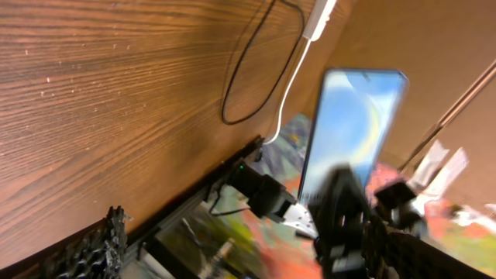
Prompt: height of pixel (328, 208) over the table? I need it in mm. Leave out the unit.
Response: 215

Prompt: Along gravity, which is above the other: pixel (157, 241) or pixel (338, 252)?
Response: pixel (338, 252)

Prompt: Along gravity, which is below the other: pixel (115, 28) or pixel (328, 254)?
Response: pixel (115, 28)

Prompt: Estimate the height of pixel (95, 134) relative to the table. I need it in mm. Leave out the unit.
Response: 0

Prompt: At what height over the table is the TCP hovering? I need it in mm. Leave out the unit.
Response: 173

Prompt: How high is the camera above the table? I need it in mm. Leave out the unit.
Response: 183

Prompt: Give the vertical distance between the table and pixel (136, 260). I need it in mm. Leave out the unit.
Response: 26

